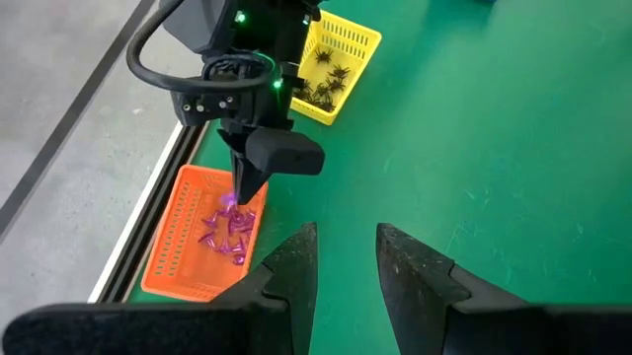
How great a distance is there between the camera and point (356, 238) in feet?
1.368

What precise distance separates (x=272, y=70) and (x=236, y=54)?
0.108 feet

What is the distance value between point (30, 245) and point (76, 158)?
0.388 m

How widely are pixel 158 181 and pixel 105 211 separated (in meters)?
1.082

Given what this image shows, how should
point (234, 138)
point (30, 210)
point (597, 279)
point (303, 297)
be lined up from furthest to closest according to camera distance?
point (30, 210) > point (597, 279) > point (234, 138) > point (303, 297)

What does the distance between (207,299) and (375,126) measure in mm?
316

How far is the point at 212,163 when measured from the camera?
0.460 m

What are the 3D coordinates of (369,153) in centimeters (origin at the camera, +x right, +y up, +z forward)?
(7.2, 3.9, 45.5)

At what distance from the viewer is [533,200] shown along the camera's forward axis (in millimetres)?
423

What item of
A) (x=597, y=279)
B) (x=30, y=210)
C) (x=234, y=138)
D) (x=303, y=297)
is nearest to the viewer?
(x=303, y=297)

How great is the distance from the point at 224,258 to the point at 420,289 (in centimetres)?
37.6

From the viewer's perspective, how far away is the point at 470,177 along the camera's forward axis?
1.434 ft

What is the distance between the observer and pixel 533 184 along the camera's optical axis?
0.430 m

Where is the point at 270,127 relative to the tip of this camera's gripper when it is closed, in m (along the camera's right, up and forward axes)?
(-0.056, 0.070, 0.194)

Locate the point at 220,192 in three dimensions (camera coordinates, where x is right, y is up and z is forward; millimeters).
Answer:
(-134, -16, 437)

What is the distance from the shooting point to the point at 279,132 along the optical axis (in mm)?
272

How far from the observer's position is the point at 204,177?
1.353ft

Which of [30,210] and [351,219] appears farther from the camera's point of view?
[30,210]

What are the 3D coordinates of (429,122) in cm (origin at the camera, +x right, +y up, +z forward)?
(16.1, 8.5, 46.6)

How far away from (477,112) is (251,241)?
1.207 ft

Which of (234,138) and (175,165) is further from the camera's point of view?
(175,165)

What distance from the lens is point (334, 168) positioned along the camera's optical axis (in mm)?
450

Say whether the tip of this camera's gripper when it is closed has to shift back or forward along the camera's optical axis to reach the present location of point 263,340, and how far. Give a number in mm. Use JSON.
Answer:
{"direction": "back", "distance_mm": 69}

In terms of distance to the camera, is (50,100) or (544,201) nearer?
(544,201)

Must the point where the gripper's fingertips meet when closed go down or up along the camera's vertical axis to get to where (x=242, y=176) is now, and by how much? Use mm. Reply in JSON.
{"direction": "up", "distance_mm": 24}

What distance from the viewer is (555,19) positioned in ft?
1.699

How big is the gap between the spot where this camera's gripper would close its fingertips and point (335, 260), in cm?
31.1
